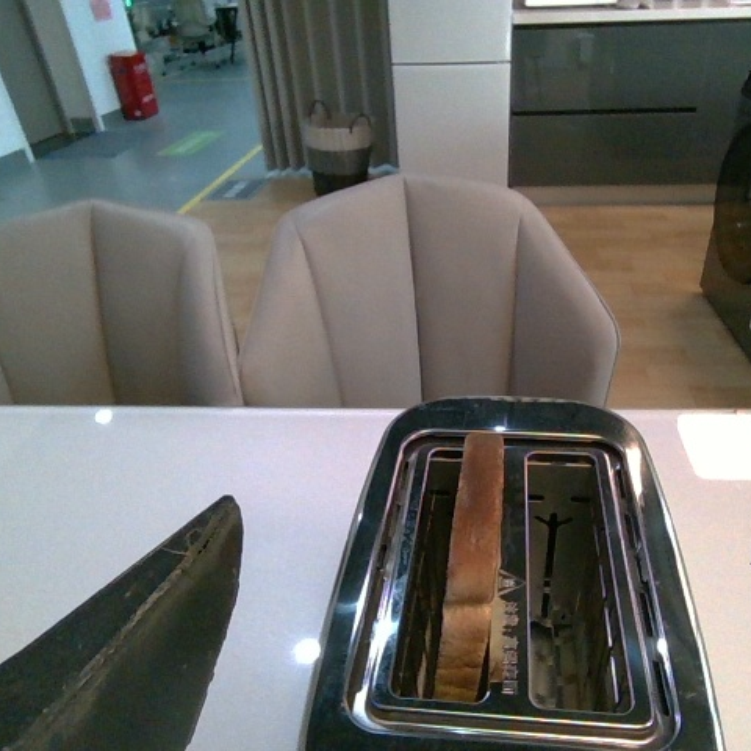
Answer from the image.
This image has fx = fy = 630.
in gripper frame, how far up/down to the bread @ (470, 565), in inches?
4.4in down
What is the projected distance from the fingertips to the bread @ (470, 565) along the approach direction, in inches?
3.8in
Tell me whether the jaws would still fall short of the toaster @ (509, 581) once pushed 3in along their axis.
yes
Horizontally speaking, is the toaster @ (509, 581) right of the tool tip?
yes
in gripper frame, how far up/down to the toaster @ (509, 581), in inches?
5.5in down
